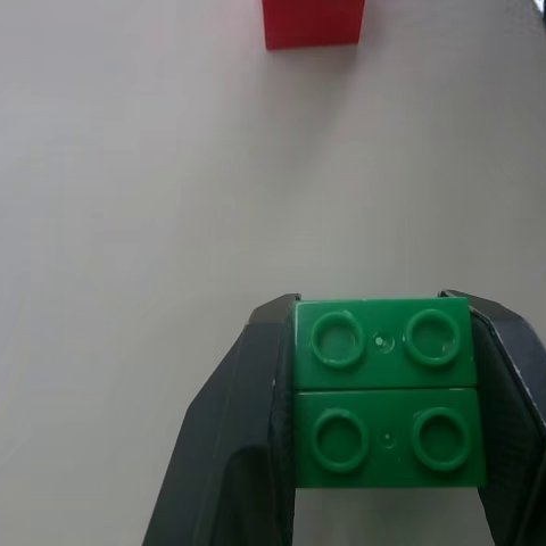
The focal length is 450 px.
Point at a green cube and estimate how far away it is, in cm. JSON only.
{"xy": [389, 393], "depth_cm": 7.6}
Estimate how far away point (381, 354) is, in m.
0.077
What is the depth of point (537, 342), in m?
0.071
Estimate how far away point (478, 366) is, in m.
0.076
